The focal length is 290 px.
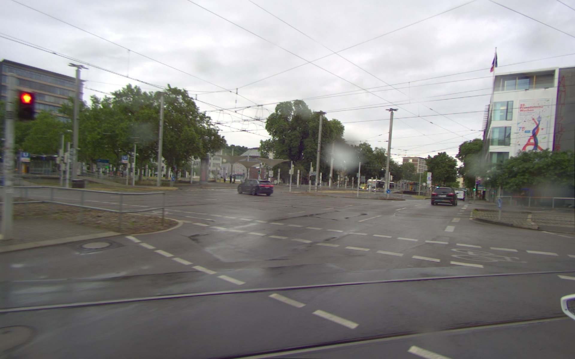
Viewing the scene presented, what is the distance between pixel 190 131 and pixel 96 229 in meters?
36.9

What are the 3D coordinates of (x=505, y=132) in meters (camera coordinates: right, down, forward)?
(27.44, -6.03, 37.44)

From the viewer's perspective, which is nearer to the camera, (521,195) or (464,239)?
(464,239)

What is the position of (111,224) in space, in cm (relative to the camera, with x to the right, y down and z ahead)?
(-480, 111, 793)

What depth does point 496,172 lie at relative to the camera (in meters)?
31.8

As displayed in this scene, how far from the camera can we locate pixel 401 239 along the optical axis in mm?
7770

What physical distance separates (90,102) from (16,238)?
65.0 meters

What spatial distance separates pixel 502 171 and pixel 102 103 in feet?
197

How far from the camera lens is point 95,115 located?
4705 cm

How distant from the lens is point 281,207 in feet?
52.6

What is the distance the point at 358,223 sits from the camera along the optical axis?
10535mm

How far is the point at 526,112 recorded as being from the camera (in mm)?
36250

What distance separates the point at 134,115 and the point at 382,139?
1421 inches

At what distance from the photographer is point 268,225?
9365mm

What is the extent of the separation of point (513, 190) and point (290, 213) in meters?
34.6

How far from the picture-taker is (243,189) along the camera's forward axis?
29750 mm

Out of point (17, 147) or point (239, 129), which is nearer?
point (239, 129)

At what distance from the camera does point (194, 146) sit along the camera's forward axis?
44.6 metres

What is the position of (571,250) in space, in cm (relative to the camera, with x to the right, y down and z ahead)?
(623, 147, 653)

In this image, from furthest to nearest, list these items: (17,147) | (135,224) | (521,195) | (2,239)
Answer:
1. (17,147)
2. (521,195)
3. (135,224)
4. (2,239)

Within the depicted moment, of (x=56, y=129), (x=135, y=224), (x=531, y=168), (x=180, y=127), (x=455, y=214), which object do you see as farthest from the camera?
(x=56, y=129)

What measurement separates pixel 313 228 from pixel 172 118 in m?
40.9
